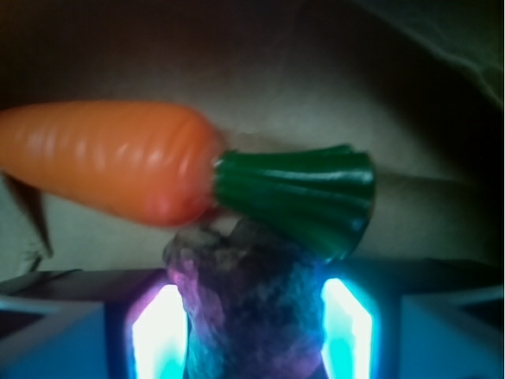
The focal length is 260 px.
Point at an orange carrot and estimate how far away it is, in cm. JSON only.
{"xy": [136, 161], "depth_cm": 4.6}
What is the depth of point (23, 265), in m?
0.074
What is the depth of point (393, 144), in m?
0.061
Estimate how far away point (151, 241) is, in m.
0.071
